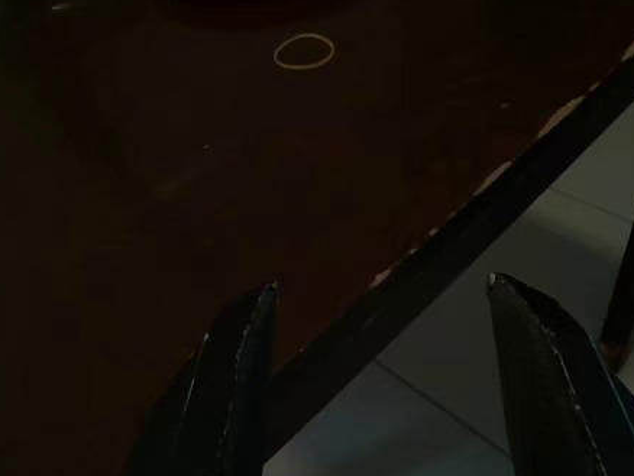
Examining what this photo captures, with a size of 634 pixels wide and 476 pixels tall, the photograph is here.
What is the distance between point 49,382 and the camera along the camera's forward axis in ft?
0.682

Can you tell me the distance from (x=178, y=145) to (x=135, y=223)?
61 millimetres

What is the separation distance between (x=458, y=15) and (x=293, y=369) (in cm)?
26.9

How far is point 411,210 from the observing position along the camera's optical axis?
24.2cm

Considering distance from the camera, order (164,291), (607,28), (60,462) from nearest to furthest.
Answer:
(60,462) < (164,291) < (607,28)

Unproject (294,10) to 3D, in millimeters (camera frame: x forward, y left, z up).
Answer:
(417, 16, 161)

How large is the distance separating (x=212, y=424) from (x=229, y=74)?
0.315 meters

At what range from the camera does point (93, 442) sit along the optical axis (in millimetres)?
187

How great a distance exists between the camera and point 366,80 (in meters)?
0.329

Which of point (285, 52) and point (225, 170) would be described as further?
point (285, 52)

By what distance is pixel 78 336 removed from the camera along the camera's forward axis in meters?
0.221

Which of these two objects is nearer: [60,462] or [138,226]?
[60,462]

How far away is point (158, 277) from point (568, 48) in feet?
0.807

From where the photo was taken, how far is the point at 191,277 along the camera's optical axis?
235 mm

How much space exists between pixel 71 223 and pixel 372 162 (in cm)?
14.0

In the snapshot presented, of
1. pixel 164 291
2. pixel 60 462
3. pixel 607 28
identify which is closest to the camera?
pixel 60 462

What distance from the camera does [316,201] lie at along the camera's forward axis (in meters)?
0.256

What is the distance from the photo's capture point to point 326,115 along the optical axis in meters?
0.308

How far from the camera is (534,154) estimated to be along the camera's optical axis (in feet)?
0.884

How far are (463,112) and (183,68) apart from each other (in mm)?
186

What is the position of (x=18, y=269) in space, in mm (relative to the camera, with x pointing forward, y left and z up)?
(256, 127, -13)

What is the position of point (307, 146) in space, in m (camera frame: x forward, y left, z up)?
(0.289, 0.005, 0.044)

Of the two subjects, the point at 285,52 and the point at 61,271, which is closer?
the point at 61,271
